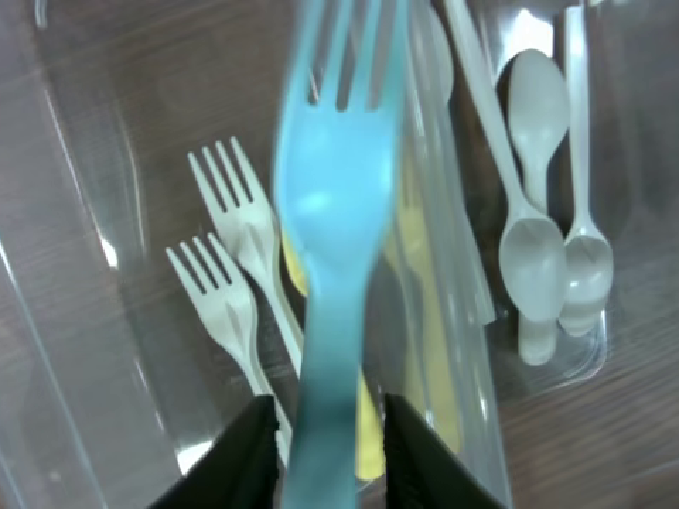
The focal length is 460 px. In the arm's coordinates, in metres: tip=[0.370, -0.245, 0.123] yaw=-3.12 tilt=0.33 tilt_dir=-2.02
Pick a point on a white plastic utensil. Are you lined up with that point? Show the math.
White plastic utensil: pixel (221, 294)
Going straight down, the gripper lands at: (289, 280)
Offset right in the image ~ -0.033 m
Offset up in the image ~ -0.006 m
Image right, in the arm's axes = (cos(yaw), sin(yaw)) = (cos(-3.12), sin(-3.12)) = (-1.000, -0.022)
Image up, in the arm's axes = (-sin(yaw), cos(yaw)) = (0.022, -1.000)
Move = offset right * image right + offset up * image up = -0.033 * (-1.000, -0.022) + (-0.006) * (0.022, -1.000) = (0.033, 0.007) m
Goal = tip + move = (0.370, -0.245) + (0.033, 0.007) = (0.403, -0.238) m
Distance to move = sqrt(0.033**2 + 0.007**2) = 0.034 m
Lined up (within 0.02 m)? 0.034 >= 0.02, so no
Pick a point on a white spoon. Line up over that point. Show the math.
White spoon: pixel (532, 248)
Going straight down, the gripper lands at: (289, 280)
Offset right in the image ~ 0.127 m
Offset up in the image ~ 0.015 m
Image right, in the arm's axes = (cos(yaw), sin(yaw)) = (cos(-3.12), sin(-3.12)) = (-1.000, -0.022)
Image up, in the arm's axes = (-sin(yaw), cos(yaw)) = (0.022, -1.000)
Move = offset right * image right + offset up * image up = 0.127 * (-1.000, -0.022) + 0.015 * (0.022, -1.000) = (-0.127, -0.018) m
Goal = tip + move = (0.370, -0.245) + (-0.127, -0.018) = (0.243, -0.263) m
Distance to move = sqrt((-0.127)**2 + (-0.018)**2) = 0.128 m
Lined up to begin with (within 0.02 m)? 0.128 >= 0.02, so no
